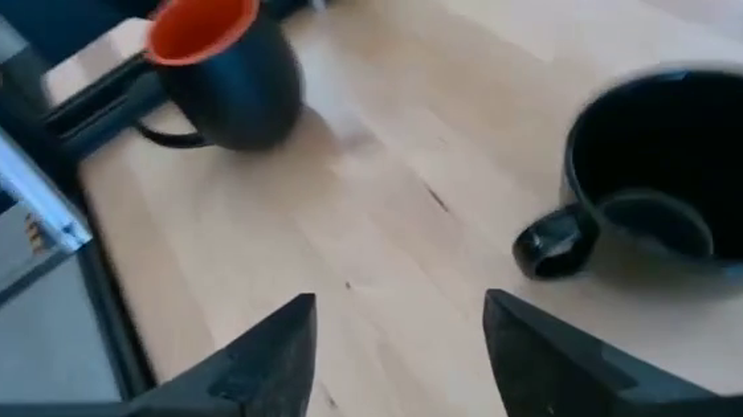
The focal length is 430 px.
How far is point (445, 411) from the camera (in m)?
0.246
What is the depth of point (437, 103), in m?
0.352
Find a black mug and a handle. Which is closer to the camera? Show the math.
Black mug: at (676, 185), depth ≈ 25.4 cm
Handle: at (552, 246), depth ≈ 21.2 cm
Depths: 21.2 < 25.4
Closer: handle
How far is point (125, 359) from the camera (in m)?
0.315
